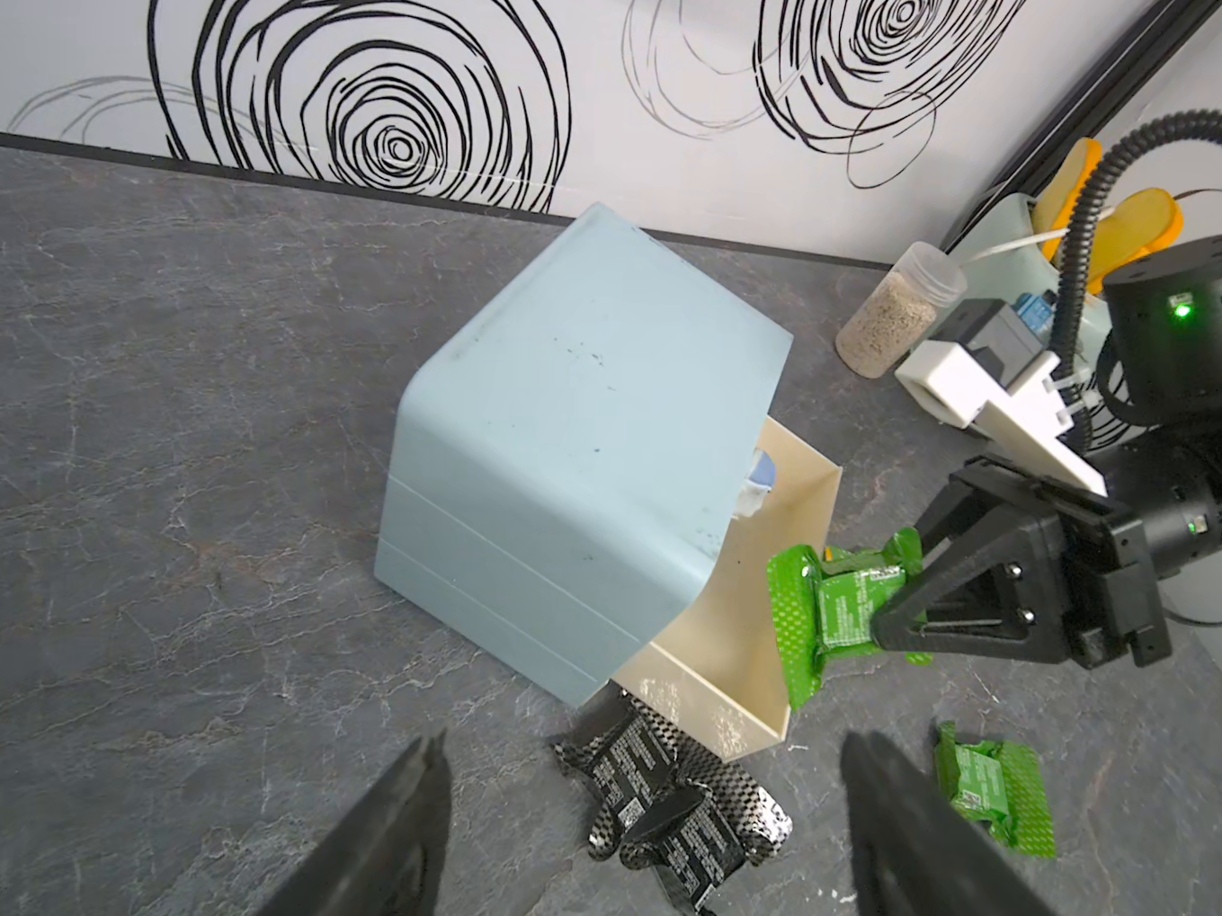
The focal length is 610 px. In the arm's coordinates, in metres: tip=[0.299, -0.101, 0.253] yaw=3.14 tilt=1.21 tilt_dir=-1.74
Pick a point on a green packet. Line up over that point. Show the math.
Green packet: pixel (990, 774)
Going straight down, the gripper lands at: (423, 893)
Gap right in the image ~ 0.353 m
Gap up in the image ~ 0.069 m
Image right, in the arm's axes = (cos(yaw), sin(yaw)) = (cos(3.14), sin(3.14)) = (-1.000, 0.002)
Image up, in the arm's axes = (-sin(yaw), cos(yaw)) = (-0.002, -1.000)
Move = gap right * image right + gap up * image up = 0.353 * (-1.000, 0.002) + 0.069 * (-0.002, -1.000) = (-0.353, -0.068) m
New position = tip + move = (0.299, -0.101) + (-0.353, -0.068) = (-0.054, -0.169) m
Distance to move = sqrt((-0.353)**2 + (-0.068)**2) = 0.359 m
Lined up to begin with (within 0.02 m)? 0.359 >= 0.02, so no
